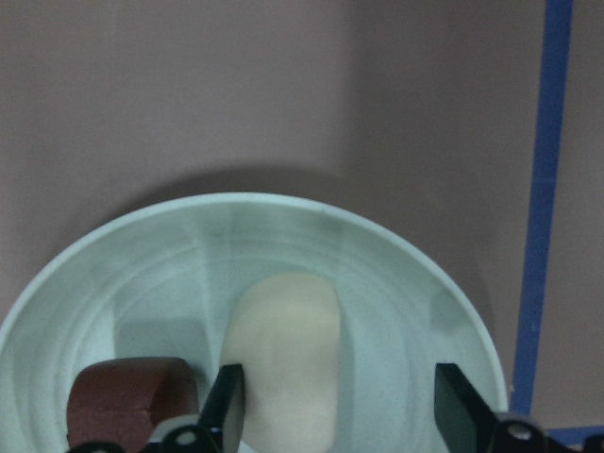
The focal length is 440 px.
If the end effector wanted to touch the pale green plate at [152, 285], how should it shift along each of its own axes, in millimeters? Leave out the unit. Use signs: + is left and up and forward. [72, 34, 15]
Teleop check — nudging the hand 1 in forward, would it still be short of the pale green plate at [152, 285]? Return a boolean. false
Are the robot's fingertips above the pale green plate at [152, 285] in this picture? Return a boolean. false
